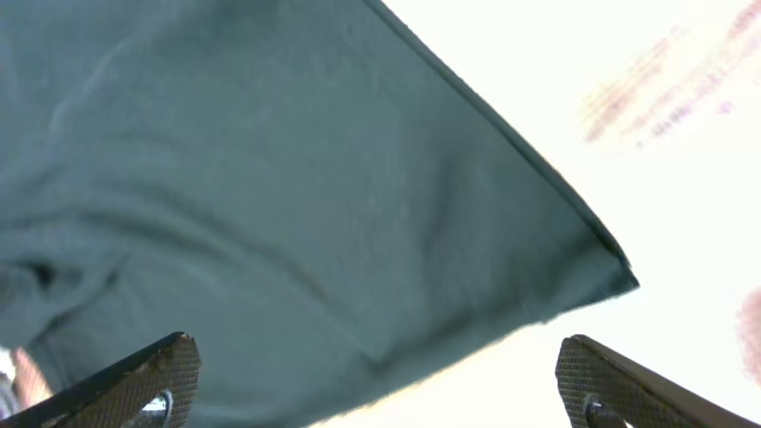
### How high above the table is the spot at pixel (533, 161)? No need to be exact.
Its height is 0 in.

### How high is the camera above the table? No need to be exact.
The camera is at 7 in.

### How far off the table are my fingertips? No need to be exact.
The tips are 5 in up.

